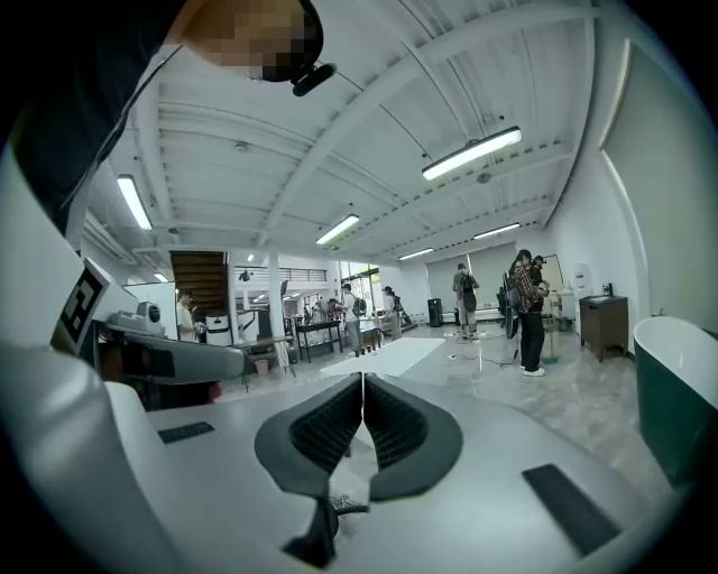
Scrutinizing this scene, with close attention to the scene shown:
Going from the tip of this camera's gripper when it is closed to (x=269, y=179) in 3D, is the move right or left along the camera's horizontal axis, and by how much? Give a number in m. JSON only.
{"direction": "left", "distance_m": 1.230}

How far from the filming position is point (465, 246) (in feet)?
14.734

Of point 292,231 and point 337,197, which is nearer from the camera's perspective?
point 337,197

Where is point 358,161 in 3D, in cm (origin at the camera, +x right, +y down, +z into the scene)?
(-4.1, -162.2, 184.3)

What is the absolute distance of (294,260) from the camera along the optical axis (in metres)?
4.732

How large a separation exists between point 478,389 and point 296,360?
3752mm

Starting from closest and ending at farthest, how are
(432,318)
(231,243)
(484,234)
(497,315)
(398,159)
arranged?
(398,159) → (231,243) → (484,234) → (497,315) → (432,318)

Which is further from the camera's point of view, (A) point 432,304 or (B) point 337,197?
(A) point 432,304

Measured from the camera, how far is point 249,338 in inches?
135.50

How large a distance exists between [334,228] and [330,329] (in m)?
2.647

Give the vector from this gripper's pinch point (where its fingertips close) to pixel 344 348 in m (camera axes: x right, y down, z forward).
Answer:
(-0.480, 1.628, 4.684)

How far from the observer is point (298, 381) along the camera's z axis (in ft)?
8.772

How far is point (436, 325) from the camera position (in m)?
5.476

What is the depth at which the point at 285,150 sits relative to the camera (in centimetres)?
150.0

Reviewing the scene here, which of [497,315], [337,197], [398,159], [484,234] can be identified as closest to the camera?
[398,159]

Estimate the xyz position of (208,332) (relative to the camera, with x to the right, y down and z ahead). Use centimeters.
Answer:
(-362.3, 99.0, 314.3)

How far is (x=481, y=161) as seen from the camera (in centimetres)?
177.5

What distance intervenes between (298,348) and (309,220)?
2983mm

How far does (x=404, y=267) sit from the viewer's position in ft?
18.114

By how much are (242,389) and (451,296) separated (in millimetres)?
5755

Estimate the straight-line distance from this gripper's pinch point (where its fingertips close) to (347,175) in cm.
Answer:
255.5

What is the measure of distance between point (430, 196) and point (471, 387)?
2.928m

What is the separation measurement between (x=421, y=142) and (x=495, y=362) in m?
3.220

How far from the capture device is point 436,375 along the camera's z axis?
1767 mm

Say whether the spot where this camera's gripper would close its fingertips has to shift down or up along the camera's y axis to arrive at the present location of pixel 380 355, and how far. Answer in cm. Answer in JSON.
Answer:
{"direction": "down", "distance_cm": 70.5}

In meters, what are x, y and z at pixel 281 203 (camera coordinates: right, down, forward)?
(-1.189, -1.285, 2.209)
